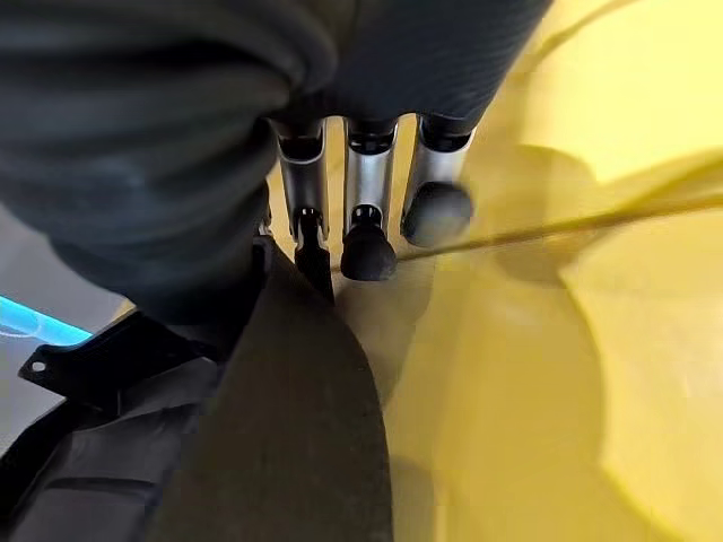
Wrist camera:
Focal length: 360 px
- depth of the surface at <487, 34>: 62 mm
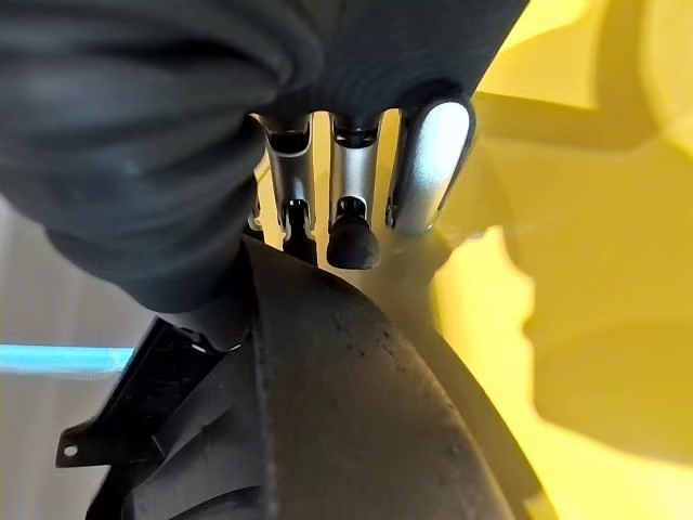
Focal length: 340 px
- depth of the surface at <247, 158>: 59 mm
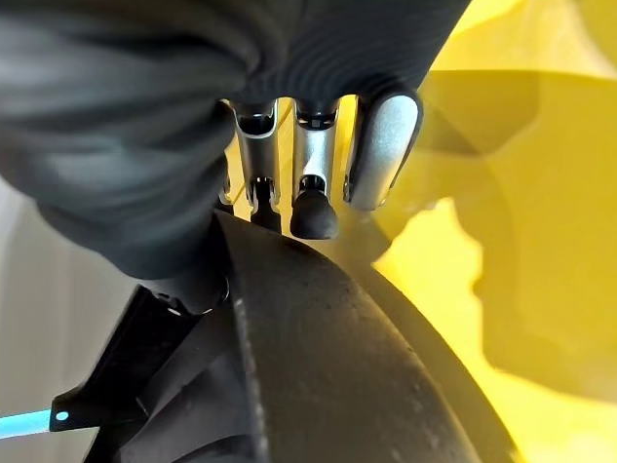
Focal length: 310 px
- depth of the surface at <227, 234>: 78 mm
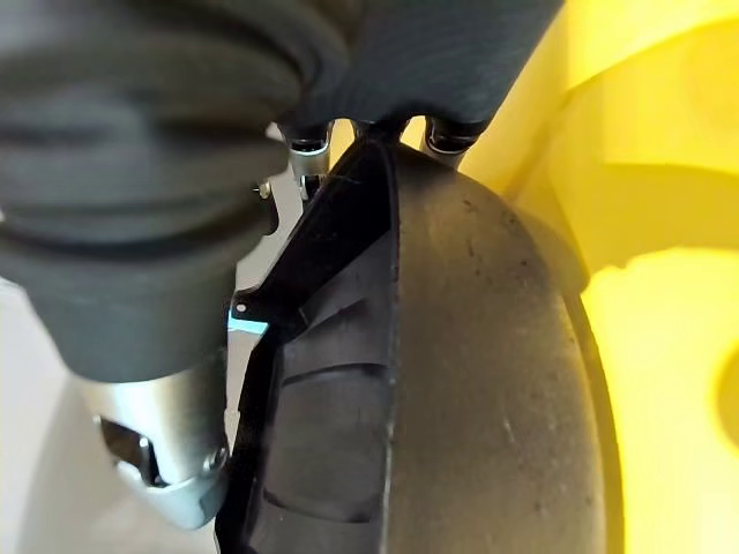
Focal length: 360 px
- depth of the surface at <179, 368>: 73 mm
